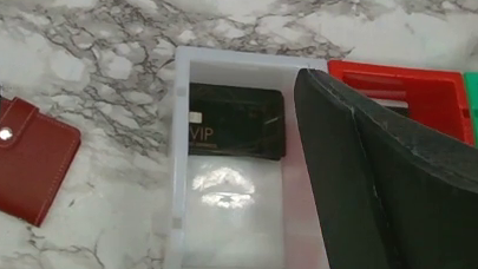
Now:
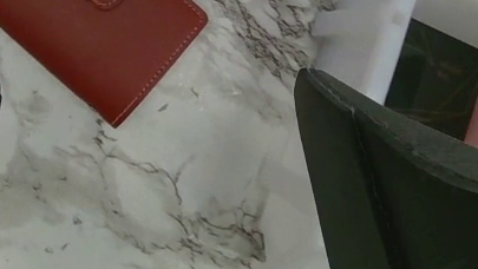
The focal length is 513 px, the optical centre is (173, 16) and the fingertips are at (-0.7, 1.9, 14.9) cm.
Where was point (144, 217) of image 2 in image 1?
out of view
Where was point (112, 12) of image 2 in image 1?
[14, 149]
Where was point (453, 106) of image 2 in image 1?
[268, 133]
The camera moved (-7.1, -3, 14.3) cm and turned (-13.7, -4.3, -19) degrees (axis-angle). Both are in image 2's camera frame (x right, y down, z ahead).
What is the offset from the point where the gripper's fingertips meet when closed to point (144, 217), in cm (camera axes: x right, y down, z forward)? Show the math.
In image 1: out of view, so can't triangulate
Depth by eye ≈ 27.7 cm
Right of the camera = (x − centre x) × depth / focal length = (144 − 173) × 27.7 / 513 = -1.6 cm
Down from the camera = (y − centre y) × depth / focal length = (217 − 16) × 27.7 / 513 = 10.9 cm
Offset = (right, down, depth) − fingertips = (-1.6, 10.9, 27.7) − (-0.7, 1.9, 14.9) = (-0.9, 9.0, 12.8) cm
Is that point where the fingertips would close? no
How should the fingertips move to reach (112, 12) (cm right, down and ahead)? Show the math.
In image 1: (14, 149)
Lens distortion: small
Corrected for the turn = (14, 149) rotated by (13.7, 4.3, 19) degrees = (44, -26)
Shift in x = 44 − 112 = -68 px
Pixels from centre = 44 − 173 = -129 px
Depth = (focal length × move right − pixels from centre × move ahead) / shift = (513 × (-7.1) − (-129) × 14.3) / (-68) = (-3642.3 − (-1844.7)) / (-68) = -1797.6 / (-68) = 26.4 cm
Right of the camera = (x − centre x) × depth / focal length = (112 − 173) × 26.4 / 513 = -3.1 cm
Down from the camera = (y − centre y) × depth / focal length = (12 − 16) × 26.4 / 513 = -0.2 cm
Offset = (right, down, depth) − fingertips = (-3.1, -0.2, 26.4) − (-0.7, 1.9, 14.9) = (-2.4, -2.1, 11.5) cm
Is that point where the fingertips would close? no
